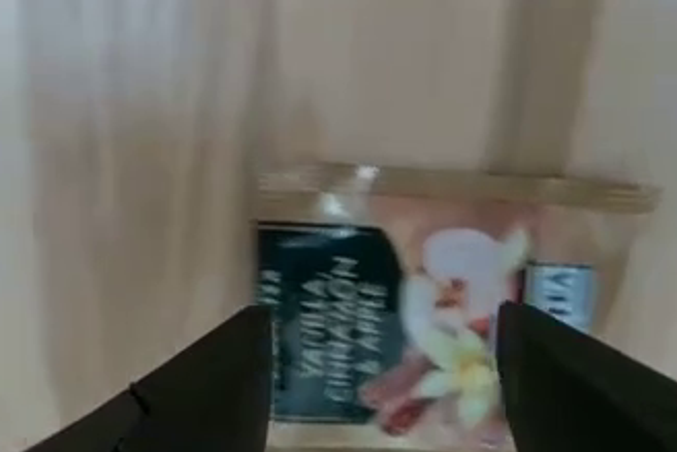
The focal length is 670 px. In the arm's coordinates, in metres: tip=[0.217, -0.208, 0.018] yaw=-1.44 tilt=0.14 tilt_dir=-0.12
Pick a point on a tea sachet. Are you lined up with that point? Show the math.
Tea sachet: at (424, 339)
Going straight down, the gripper lands at: (373, 285)
Offset right in the image ≈ 0.010 m
Offset up in the image ≈ -0.012 m
Image right, in the arm's axes = (cos(yaw), sin(yaw)) = (cos(-1.44), sin(-1.44)) = (0.130, -0.991)
Image up, in the arm's axes = (-sin(yaw), cos(yaw)) = (0.991, 0.130)
Move = offset right × image right + offset up × image up = 0.010 × (0.130, -0.991) + (-0.012) × (0.991, 0.130) = (-0.011, -0.011) m
New position = tip + move = (0.217, -0.208) + (-0.011, -0.011) = (0.206, -0.219) m
Distance to move = √((-0.011)² + (-0.011)²) = 0.016 m
Lined up (within 0.02 m)? 0.016 < 0.02, so yes
